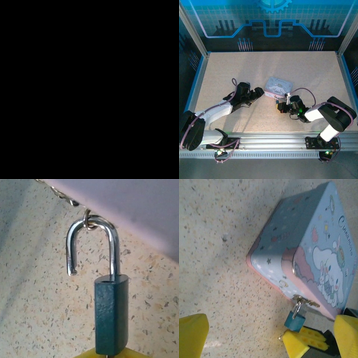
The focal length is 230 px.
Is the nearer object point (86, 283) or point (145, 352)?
point (145, 352)

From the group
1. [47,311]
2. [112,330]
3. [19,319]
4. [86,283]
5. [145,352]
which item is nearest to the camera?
[112,330]

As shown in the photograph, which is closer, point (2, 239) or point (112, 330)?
point (112, 330)

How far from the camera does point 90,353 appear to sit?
8.3 centimetres

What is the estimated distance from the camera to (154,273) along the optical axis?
11.2cm

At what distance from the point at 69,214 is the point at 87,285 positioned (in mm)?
68

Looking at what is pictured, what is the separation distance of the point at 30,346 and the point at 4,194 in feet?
0.750

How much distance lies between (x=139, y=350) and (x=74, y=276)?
2.80 inches

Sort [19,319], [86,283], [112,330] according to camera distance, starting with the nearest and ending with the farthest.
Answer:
[112,330] → [86,283] → [19,319]

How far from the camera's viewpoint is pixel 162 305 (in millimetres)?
104

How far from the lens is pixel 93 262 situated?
0.485 feet

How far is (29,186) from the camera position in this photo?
0.263m

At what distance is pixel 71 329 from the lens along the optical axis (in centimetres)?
14.8

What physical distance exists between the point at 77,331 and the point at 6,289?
0.414 feet

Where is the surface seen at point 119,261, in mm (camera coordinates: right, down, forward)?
(11, -2, 83)

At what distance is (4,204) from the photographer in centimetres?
31.3

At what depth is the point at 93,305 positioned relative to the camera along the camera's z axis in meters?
0.139

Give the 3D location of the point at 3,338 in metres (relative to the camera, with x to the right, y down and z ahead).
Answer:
(-0.081, 0.066, 0.218)

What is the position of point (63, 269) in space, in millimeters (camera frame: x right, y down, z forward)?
(-19, 1, 172)

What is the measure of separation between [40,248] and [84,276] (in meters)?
0.071

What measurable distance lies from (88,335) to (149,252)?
6.1 centimetres

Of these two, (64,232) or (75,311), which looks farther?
(64,232)

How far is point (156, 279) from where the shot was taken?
110 millimetres
